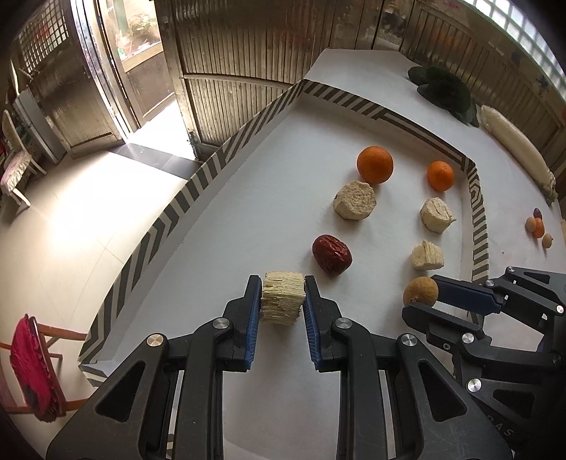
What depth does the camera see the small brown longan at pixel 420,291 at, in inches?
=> Around 4.5 in
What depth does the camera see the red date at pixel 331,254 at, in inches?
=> Around 5.2 in
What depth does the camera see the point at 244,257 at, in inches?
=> Around 5.7 in
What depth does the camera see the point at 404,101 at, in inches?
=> Around 10.6 in
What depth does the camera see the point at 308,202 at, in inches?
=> Around 6.6 in
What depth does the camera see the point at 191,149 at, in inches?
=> Around 49.8 in
